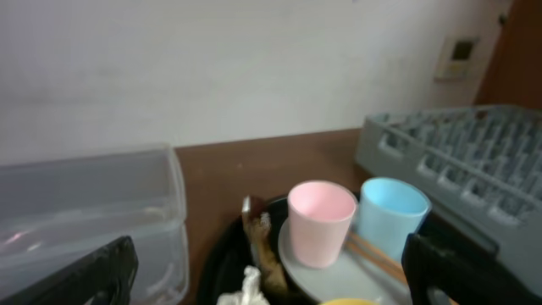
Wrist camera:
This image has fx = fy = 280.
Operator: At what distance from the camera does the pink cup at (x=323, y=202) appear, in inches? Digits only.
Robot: 13.7
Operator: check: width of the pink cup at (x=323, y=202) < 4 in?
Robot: yep
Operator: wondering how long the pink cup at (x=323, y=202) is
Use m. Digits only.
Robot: 0.105
